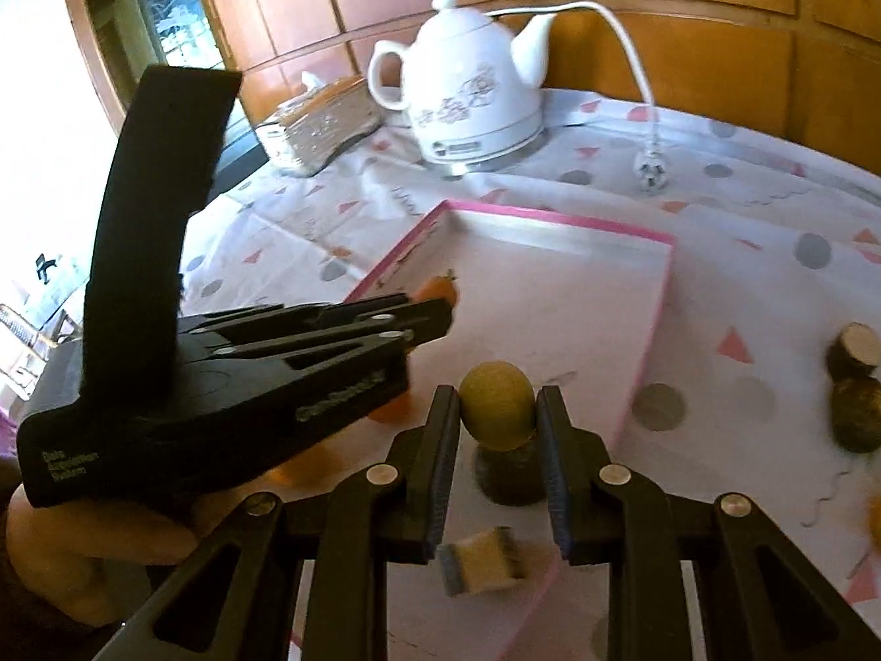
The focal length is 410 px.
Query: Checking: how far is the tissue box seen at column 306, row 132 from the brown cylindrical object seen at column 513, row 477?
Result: 527 mm
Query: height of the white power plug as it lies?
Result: 101 mm
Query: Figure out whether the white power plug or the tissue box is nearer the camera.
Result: the white power plug
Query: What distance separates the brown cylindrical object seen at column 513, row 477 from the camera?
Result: 159 mm
